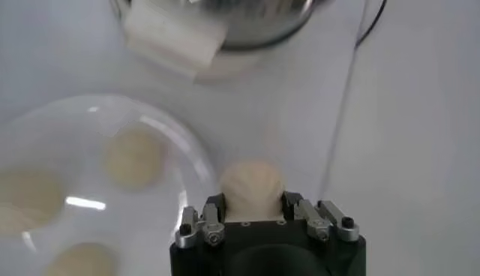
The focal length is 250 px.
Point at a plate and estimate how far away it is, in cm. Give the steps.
Location: (54, 140)
Edges: (109, 95), (109, 247)
Size in pixels = 247 − 95 = 152 px
Actual size ≈ 22.0 cm
Depth = focal length × actual size ÷ size in pixels = 250 × 22.0 ÷ 152 = 36.2 cm
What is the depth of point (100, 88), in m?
0.37
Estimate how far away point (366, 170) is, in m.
0.54
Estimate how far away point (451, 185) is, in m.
0.64
